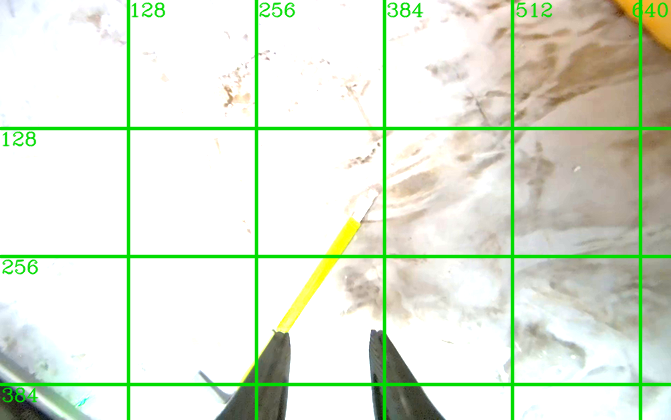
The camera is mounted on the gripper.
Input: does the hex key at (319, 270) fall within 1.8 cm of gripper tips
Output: no
